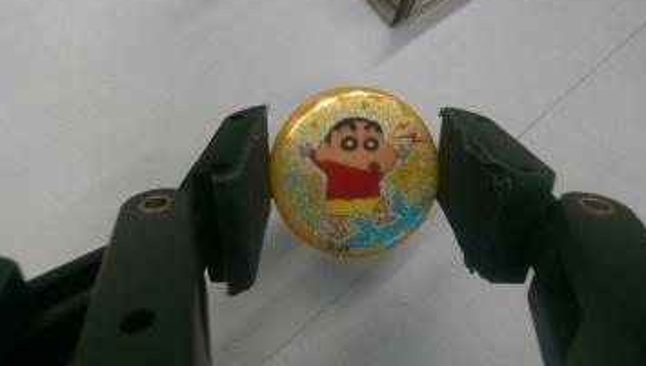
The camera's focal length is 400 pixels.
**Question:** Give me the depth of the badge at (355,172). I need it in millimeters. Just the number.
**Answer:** 104

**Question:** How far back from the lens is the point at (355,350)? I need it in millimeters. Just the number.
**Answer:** 128

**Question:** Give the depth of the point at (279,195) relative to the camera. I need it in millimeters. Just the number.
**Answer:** 107

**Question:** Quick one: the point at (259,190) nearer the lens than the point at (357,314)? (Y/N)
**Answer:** Y

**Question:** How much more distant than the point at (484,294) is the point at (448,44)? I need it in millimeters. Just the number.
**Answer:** 24

